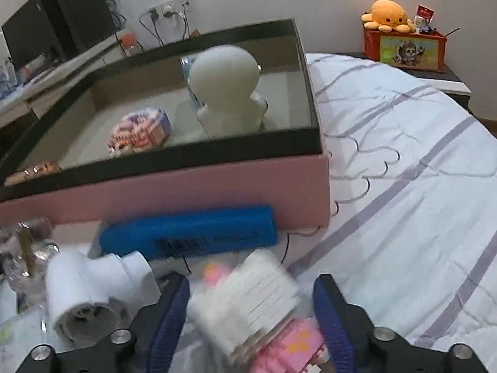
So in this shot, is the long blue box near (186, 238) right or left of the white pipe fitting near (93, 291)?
right

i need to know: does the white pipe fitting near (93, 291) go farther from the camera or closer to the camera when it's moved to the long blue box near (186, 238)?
farther

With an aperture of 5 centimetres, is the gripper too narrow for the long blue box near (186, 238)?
no

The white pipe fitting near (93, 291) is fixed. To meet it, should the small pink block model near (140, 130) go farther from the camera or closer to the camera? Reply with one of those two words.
closer

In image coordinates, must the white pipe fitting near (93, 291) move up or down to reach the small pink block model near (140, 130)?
up

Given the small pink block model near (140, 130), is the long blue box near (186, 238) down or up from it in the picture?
down

